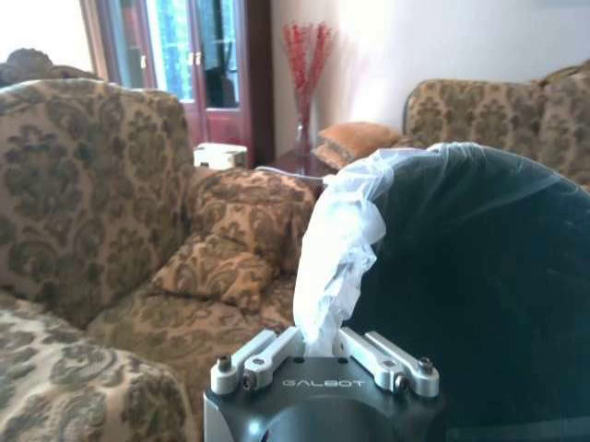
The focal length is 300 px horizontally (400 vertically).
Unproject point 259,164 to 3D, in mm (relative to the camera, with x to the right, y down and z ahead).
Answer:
(-311, -355, 2397)

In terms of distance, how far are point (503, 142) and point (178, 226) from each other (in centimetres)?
186.6

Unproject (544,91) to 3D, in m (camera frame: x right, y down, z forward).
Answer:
(1.444, -0.579, 1.737)

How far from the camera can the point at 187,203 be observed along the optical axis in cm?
130.9

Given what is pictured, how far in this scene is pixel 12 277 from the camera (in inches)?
30.81

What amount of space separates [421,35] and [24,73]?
2.185 m

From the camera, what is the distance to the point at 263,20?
2.329m

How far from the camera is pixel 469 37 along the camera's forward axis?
1.998 meters

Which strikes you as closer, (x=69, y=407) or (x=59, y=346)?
(x=69, y=407)

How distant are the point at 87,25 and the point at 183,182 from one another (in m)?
2.164

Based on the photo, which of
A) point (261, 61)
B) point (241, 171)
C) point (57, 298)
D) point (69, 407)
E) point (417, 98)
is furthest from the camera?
point (261, 61)

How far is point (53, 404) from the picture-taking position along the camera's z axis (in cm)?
42.2

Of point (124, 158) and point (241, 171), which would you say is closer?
point (124, 158)

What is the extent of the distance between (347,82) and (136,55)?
6.028 ft

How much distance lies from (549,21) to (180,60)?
102.31 inches

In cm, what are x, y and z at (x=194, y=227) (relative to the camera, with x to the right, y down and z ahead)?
(-43.6, 1.4, 124.8)

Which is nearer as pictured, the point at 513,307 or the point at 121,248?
the point at 513,307

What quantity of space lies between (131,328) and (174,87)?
2.002 metres

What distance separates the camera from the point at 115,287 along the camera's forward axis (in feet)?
3.344

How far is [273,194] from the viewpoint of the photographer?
121.1 centimetres

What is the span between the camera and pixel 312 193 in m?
1.208

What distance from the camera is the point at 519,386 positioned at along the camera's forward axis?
9.45 inches

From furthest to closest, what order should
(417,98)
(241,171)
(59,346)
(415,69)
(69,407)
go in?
(415,69), (417,98), (241,171), (59,346), (69,407)
